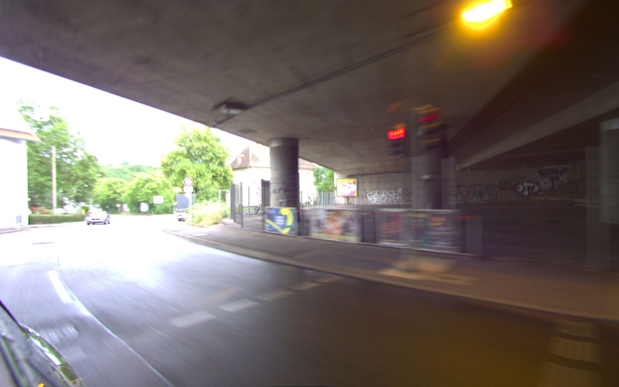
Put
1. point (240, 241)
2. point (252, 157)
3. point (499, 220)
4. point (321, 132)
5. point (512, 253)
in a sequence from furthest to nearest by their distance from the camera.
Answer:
point (252, 157)
point (499, 220)
point (321, 132)
point (240, 241)
point (512, 253)

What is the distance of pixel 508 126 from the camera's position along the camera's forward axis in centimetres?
1947

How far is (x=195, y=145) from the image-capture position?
44833mm

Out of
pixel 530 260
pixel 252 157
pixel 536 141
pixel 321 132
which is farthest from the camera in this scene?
pixel 252 157

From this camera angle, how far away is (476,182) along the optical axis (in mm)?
40234

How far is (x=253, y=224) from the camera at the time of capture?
54.5ft

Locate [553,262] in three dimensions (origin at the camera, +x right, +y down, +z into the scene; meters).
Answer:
(4.78, 1.30, 6.18)

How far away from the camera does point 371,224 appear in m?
8.41

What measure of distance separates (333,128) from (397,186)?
3376 cm

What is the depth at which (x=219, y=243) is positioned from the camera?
1076cm

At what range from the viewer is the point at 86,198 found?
47605 mm

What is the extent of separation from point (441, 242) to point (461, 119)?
8.39 m

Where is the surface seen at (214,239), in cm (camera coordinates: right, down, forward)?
(-333, 171, 1192)

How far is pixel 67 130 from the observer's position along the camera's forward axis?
4474 cm

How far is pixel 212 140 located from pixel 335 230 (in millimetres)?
42136

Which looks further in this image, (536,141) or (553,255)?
(536,141)

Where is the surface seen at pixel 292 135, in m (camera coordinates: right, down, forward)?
(-0.63, -2.74, 16.08)

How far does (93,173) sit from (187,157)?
568 inches

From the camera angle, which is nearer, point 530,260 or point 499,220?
point 530,260

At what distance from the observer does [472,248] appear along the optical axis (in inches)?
313

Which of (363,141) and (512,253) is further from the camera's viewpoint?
(363,141)

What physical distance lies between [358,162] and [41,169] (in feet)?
141

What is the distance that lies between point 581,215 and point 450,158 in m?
16.7
